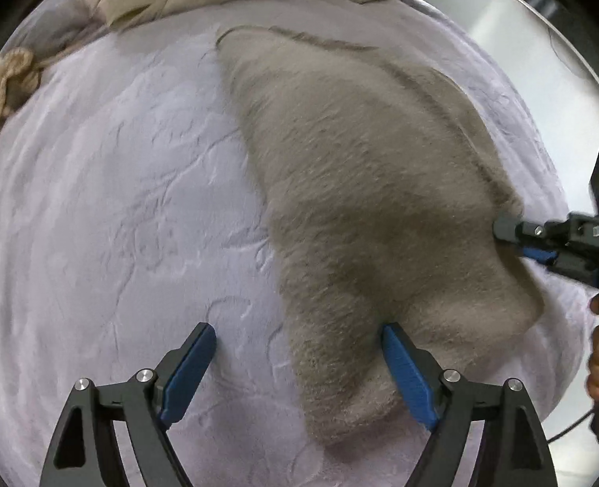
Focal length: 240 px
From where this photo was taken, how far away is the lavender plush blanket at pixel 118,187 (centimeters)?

15.0 centimeters from the camera.

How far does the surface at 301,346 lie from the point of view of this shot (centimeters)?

It's about 11.0 centimeters away.

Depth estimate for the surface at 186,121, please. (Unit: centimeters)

It's roughly 17.2 centimeters from the lens.

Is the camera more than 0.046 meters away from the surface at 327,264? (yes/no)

yes

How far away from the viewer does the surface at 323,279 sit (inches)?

4.5 inches, roughly.

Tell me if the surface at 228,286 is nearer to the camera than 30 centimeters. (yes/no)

yes

